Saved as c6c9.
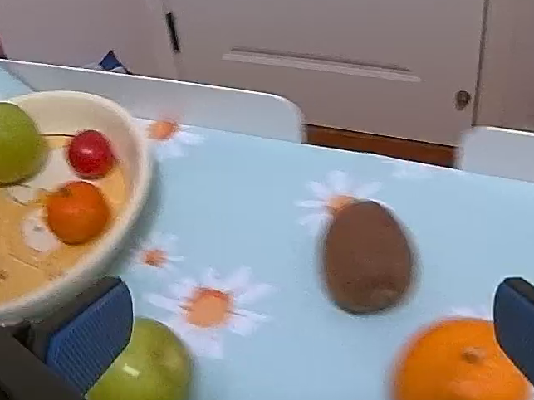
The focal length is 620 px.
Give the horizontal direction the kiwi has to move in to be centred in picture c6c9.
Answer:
left
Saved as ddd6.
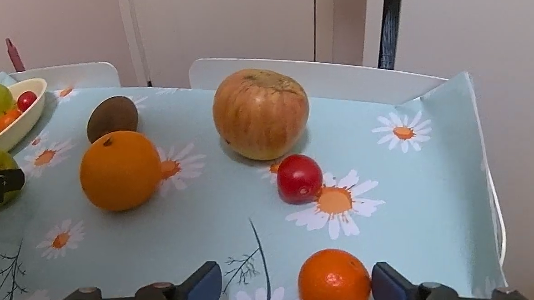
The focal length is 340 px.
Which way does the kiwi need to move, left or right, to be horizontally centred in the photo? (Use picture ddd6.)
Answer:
right
